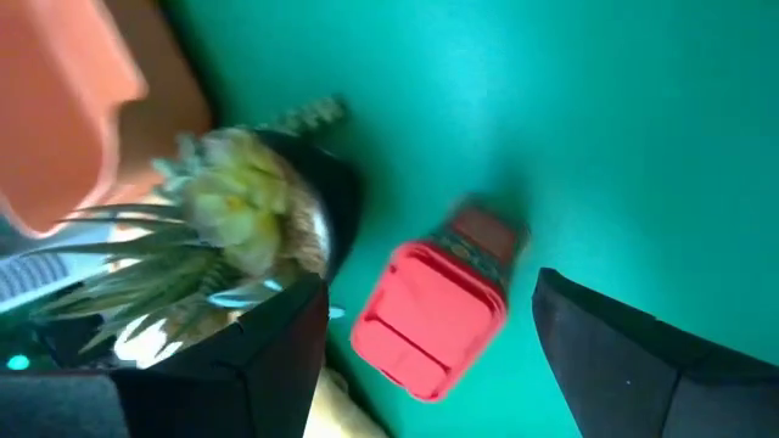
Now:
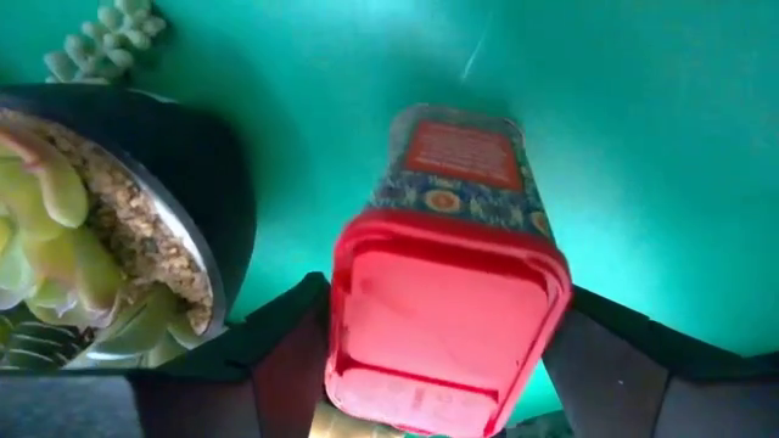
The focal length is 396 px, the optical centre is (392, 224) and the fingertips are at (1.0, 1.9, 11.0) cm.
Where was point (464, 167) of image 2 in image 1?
[480, 241]
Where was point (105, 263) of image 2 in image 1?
[278, 238]
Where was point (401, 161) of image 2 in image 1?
[448, 224]
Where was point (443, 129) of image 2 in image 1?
[480, 216]
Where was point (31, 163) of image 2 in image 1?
[282, 177]
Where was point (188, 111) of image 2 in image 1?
[336, 161]
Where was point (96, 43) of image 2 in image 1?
[306, 115]
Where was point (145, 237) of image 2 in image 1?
[302, 230]
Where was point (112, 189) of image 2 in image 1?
[297, 199]
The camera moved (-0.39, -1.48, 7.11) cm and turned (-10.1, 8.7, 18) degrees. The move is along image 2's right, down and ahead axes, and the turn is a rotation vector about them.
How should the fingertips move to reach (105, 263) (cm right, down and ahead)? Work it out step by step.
Match in image 1: (278, 238)
Lens distortion: small
Without the rotation = (278, 238) rotated by (10.1, -8.7, -18) degrees = (210, 214)
Shift in x = 210 − 105 = 105 px
Pixels from centre = 210 − 392 = -182 px
Depth = (focal length × move right − pixels from centre × move ahead) / shift = (396 × (-0.39) − (-182) × 7.11) / 105 = (-154.44 − (-1294.02)) / 105 = 1139.58 / 105 = 10.9 cm
Right of the camera = (x − centre x) × depth / focal length = (105 − 392) × 10.9 / 396 = -7.9 cm
Down from the camera = (y − centre y) × depth / focal length = (263 − 224) × 10.9 / 396 = 1.1 cm
Offset = (right, down, depth) − fingertips = (-7.9, 1.1, 10.9) − (1.0, 1.9, 11.0) = (-8.9, -0.8, -0.1) cm
Between the fingers? no
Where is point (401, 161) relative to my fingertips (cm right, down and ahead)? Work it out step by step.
Match in image 1: (448, 224)
Lens distortion: small, but the parallax is too slight for a reliable depth
Depth by eye ≈ 10.0 cm
Right of the camera = (x − centre x) × depth / focal length = (401 − 392) × 10.0 / 396 = 0.2 cm
Down from the camera = (y − centre y) × depth / focal length = (161 − 224) × 10.0 / 396 = -1.6 cm
Offset = (right, down, depth) − fingertips = (0.2, -1.6, 10.0) − (1.0, 1.9, 11.0) = (-0.8, -3.5, -1.0) cm
Between the fingers? no
